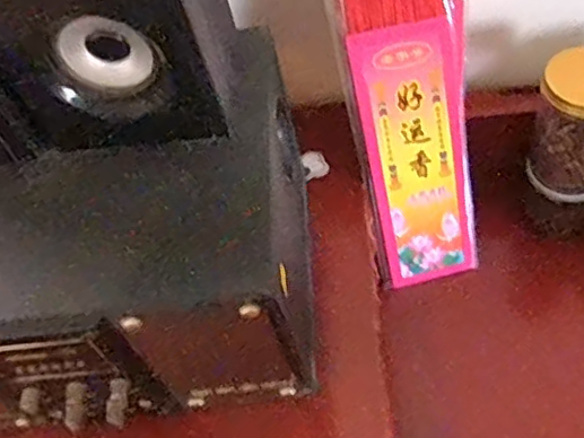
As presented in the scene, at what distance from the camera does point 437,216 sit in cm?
67.7

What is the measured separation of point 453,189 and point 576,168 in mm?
125

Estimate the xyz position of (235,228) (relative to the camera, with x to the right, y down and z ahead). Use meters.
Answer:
(-0.040, 0.008, 0.519)

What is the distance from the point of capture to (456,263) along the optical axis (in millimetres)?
709

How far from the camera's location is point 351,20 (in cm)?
57.5

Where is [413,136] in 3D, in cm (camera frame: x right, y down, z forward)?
(11.9, -8.0, 62.6)

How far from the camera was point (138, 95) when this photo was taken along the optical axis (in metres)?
0.47

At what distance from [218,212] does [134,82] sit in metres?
0.11

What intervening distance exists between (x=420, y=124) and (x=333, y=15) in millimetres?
129

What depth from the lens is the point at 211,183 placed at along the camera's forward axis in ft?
1.67

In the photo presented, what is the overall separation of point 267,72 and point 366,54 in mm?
102

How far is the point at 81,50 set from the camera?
445mm

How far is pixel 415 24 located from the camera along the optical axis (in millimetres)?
573

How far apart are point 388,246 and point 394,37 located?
21.7 centimetres

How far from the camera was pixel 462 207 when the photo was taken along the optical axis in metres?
0.67

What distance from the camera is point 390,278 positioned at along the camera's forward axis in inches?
27.52

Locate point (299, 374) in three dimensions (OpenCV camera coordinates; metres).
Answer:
(0.009, 0.124, 0.531)
